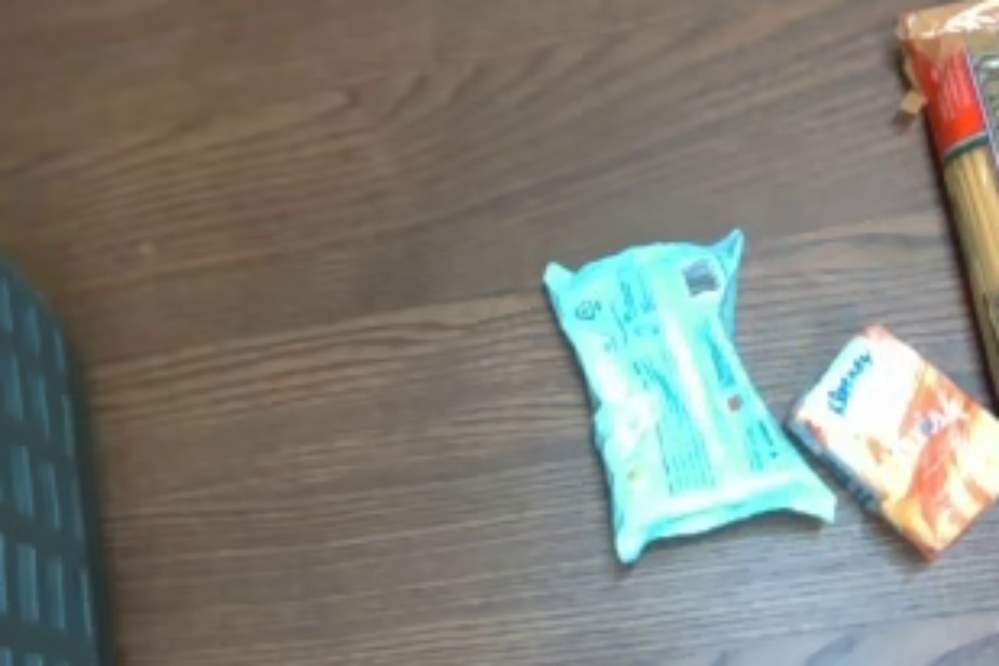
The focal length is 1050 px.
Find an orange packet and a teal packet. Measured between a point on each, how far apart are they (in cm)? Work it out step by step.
Orange packet: at (906, 438), depth ≈ 38.6 cm
Teal packet: at (680, 392), depth ≈ 40.6 cm
Gap across the image ≈ 8.1 cm
Depth gap = 40.6 - 38.6 = 2.0 cm
Straight-line distance = √(gap across the image² + depth gap²) = √(8.1² + 2.0²) = 8.3 cm
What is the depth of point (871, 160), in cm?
45.9
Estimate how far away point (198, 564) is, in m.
0.44
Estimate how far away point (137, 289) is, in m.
0.49
